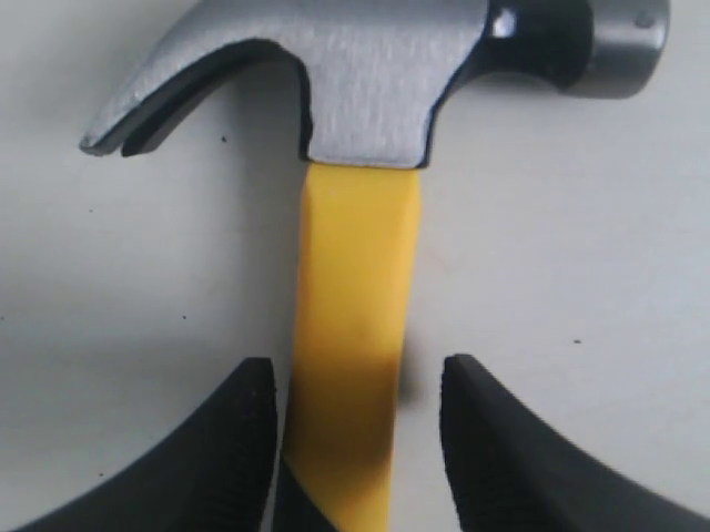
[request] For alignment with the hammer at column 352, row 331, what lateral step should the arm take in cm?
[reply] left 0.2 centimeters
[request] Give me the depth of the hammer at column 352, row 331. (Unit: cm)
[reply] 10.9 centimeters
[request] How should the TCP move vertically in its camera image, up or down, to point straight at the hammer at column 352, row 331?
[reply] up
